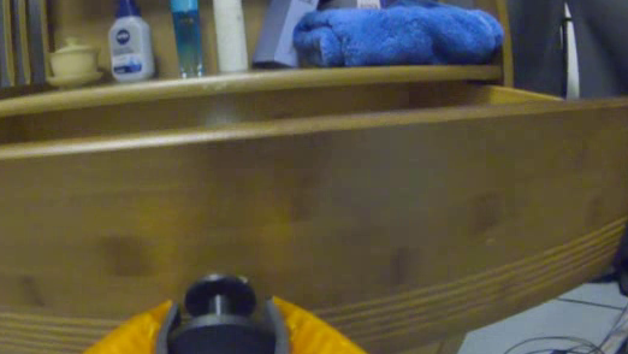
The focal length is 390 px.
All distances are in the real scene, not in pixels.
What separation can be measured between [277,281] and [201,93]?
0.616 feet

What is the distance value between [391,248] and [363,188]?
34 millimetres

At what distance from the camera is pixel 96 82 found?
0.529 meters

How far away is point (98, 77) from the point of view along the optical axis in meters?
0.489

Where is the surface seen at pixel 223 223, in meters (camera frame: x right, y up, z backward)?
(-0.031, -0.018, -0.132)

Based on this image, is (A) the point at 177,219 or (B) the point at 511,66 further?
(B) the point at 511,66

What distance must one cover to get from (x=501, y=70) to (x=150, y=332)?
354 mm

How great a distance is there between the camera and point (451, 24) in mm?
301

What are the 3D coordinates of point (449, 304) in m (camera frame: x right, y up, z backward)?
(0.068, -0.070, -0.175)

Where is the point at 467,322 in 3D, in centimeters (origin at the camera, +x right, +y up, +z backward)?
(8.4, -8.6, -18.4)

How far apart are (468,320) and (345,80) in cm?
21.2

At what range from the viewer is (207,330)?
105mm

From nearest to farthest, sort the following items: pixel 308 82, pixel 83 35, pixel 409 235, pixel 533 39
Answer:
pixel 409 235 < pixel 308 82 < pixel 83 35 < pixel 533 39

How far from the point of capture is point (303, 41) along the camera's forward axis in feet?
1.254

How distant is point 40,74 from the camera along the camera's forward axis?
47.1 cm

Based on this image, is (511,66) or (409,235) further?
(511,66)

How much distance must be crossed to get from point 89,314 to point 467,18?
363 millimetres

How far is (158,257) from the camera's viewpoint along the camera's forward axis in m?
0.130

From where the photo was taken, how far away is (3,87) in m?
0.358

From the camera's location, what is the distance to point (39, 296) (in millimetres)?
124

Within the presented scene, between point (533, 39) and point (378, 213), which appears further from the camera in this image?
point (533, 39)

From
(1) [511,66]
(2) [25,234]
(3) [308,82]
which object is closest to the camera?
(2) [25,234]

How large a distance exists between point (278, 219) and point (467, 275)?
10.0cm
